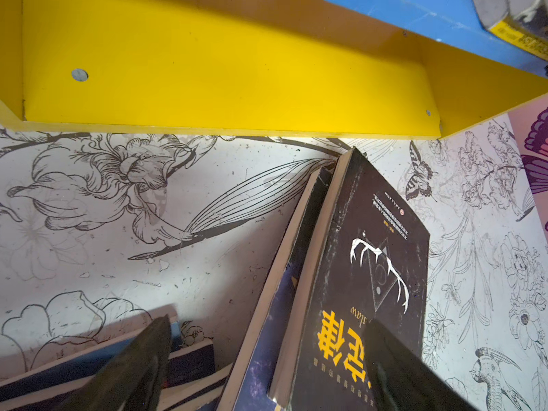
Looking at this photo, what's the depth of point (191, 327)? 0.174 metres, roughly.
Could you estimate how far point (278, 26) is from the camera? Estimated at 0.256 metres.
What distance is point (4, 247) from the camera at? Roughly 0.137 metres from the viewpoint.
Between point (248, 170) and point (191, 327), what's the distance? 0.131 metres
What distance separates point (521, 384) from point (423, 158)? 0.325 metres or so.
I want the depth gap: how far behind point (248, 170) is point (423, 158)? 0.130 metres, approximately.
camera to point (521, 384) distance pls Its depth is about 0.341 metres.
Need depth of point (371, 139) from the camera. That's 0.307 metres.
